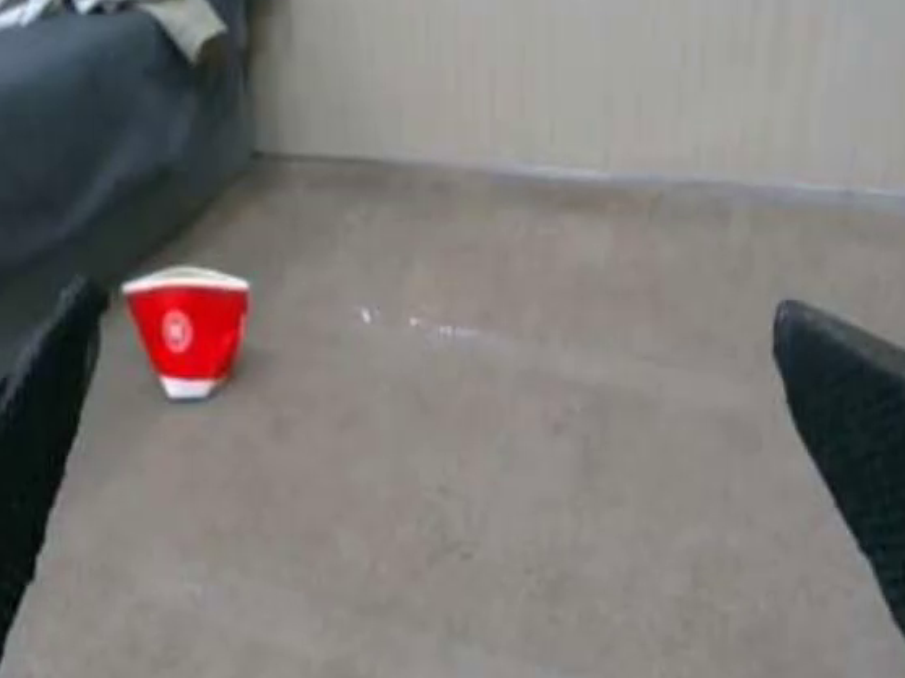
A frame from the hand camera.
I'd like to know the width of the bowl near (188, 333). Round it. Somewhere near 13 cm.
